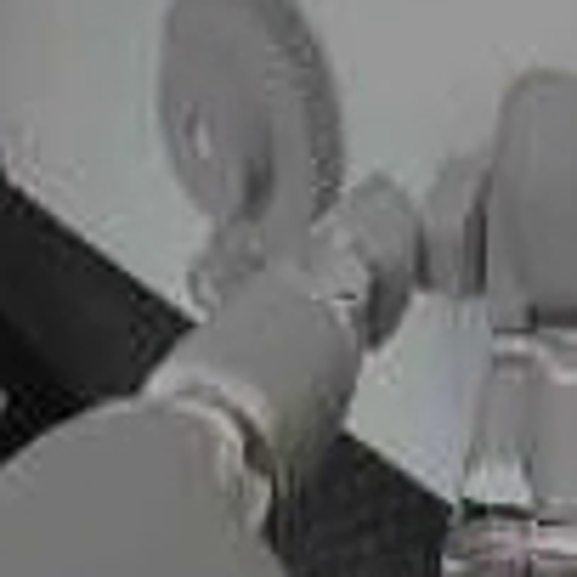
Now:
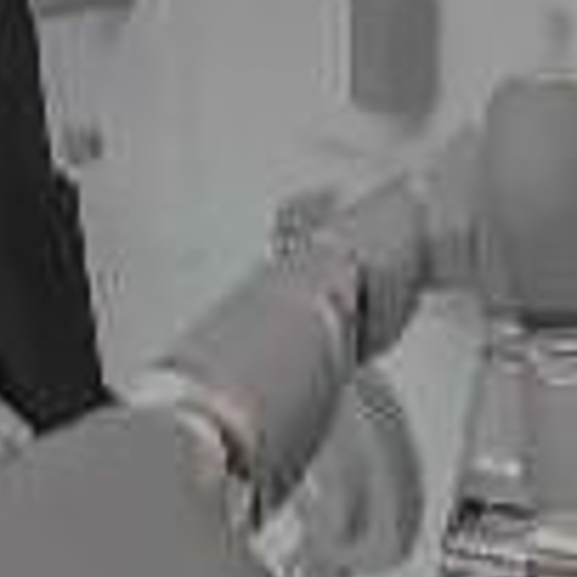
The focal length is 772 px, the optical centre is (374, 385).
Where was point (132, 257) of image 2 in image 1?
out of view
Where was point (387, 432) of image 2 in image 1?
[272, 41]
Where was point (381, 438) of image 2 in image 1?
[265, 47]
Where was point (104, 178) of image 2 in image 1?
out of view
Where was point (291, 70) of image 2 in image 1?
out of view
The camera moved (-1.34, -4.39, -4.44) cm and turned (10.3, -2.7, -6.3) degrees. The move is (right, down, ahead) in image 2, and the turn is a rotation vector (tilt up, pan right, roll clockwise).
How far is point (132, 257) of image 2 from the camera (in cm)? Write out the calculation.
Same point in image 1: out of view, so can't triangulate
Estimated depth ≈ 35.9 cm
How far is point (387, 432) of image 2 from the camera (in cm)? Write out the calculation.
Same point in image 1: (272, 41)
Lens distortion: too large to triangulate
Estimated depth ≈ 22.0 cm
